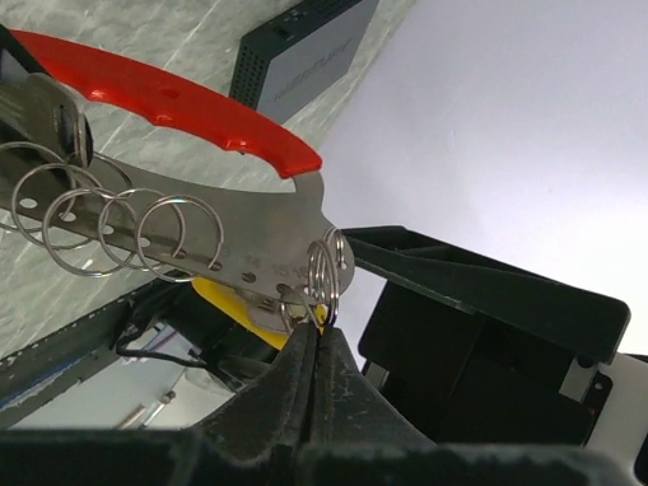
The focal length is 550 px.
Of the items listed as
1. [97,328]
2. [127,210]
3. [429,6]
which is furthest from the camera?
[429,6]

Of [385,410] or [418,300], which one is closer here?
[385,410]

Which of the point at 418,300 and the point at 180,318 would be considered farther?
the point at 180,318

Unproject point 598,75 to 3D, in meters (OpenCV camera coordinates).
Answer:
(0.345, -0.209, 0.683)

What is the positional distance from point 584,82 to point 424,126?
0.21 metres

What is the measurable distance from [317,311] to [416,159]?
2.160 feet

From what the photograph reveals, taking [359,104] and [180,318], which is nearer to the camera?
[180,318]

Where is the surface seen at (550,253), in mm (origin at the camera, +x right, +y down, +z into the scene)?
(316, 15, 754)

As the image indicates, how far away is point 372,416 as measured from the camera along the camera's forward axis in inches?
3.29

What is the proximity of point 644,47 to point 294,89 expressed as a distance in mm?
476

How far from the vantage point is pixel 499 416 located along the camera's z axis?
0.21 meters

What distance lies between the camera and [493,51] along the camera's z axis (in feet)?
2.36

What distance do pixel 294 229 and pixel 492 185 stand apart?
0.65 meters

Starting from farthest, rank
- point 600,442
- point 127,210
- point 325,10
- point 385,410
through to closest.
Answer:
point 325,10
point 600,442
point 127,210
point 385,410

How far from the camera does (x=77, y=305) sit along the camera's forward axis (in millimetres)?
440

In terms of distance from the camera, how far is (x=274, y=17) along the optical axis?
15.45 inches

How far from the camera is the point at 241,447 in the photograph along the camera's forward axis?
0.07 m

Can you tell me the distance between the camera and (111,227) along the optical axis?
149mm

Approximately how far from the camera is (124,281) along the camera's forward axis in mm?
487

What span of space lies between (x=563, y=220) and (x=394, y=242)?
592 millimetres

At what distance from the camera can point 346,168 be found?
0.82 m

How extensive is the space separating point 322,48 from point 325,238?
31.7 centimetres

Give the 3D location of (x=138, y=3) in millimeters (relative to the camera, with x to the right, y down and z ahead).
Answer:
(-87, -113, 266)
